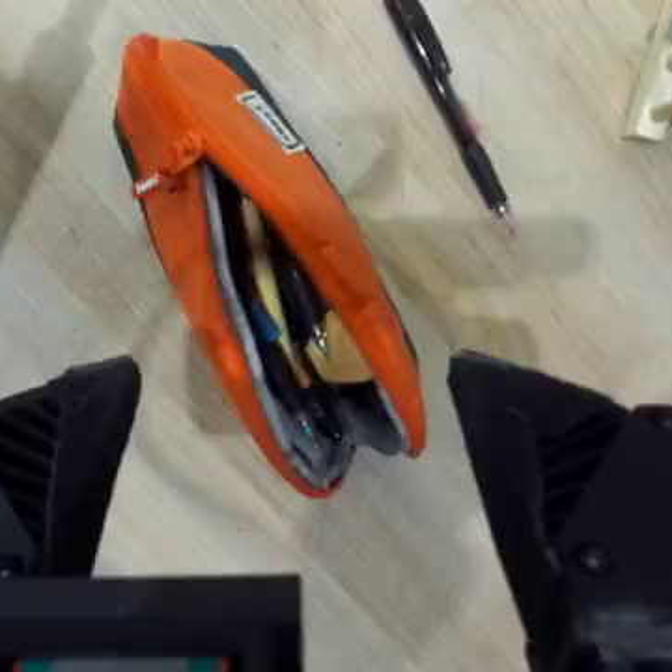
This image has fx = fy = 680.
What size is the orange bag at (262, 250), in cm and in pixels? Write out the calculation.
True size ~ 21.3 cm
Edges: (164, 40), (353, 446)
Size in the image = sqrt((353 - 164)**2 + (446 - 40)**2) = 448 px
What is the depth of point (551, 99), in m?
0.361
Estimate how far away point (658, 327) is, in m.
0.377
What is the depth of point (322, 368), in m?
0.356
